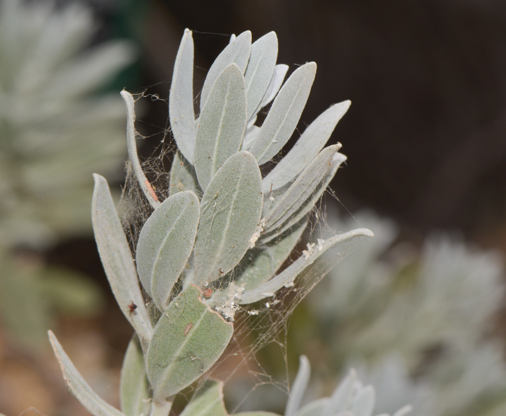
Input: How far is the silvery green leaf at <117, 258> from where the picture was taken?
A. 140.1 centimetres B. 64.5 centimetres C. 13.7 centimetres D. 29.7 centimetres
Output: C. 13.7 centimetres
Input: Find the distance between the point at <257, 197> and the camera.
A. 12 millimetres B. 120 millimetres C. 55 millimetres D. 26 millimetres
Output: B. 120 millimetres
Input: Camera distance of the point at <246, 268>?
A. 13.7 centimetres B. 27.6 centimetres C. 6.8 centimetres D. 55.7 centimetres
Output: A. 13.7 centimetres
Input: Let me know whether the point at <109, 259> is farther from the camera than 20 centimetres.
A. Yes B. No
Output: B. No
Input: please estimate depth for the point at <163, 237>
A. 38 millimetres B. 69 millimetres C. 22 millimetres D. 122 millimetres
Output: D. 122 millimetres
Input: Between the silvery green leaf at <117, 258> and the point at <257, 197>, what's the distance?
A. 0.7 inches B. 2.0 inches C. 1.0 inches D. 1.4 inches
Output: D. 1.4 inches
